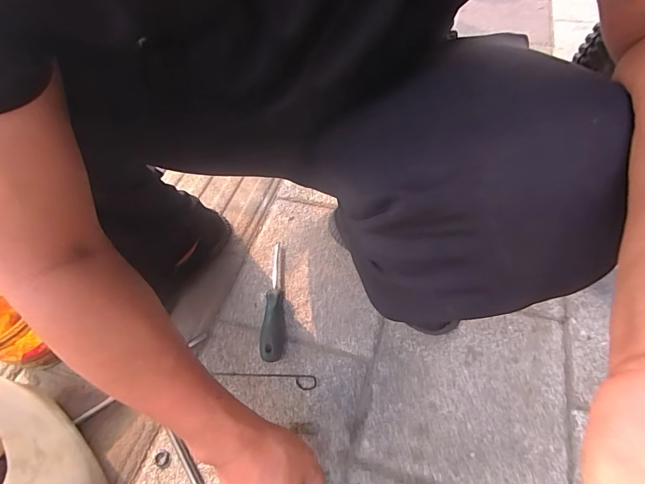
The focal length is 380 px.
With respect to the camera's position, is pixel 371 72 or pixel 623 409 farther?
pixel 371 72

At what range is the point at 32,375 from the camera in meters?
0.566

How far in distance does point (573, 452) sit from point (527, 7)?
1.086m

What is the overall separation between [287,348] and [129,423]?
227mm

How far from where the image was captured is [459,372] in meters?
0.519

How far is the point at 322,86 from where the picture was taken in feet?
0.911

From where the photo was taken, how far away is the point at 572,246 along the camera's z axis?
189 millimetres

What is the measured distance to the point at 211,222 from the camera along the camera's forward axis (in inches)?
25.33

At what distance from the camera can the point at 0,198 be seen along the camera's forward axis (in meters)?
0.247

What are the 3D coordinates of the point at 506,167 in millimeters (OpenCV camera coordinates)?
(85, -34, 175)

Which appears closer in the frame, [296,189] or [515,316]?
[515,316]

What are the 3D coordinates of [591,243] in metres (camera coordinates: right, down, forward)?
(0.135, 0.001, 0.188)

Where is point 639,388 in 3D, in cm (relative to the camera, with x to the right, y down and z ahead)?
(7.5, 3.4, 8.8)

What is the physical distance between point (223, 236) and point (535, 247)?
551 millimetres

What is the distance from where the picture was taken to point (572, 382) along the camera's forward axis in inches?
19.56

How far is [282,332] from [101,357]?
0.289 m

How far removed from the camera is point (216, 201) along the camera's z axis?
28.84 inches

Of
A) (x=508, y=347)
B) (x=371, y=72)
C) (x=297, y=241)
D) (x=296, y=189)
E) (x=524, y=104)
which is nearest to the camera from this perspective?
(x=524, y=104)

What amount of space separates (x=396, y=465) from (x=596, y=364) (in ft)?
0.996

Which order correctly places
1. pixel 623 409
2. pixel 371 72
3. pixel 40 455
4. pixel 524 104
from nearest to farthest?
pixel 623 409 → pixel 524 104 → pixel 371 72 → pixel 40 455

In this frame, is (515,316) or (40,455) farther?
(515,316)

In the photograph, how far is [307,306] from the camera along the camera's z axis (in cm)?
59.5

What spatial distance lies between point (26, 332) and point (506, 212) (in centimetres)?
57.4
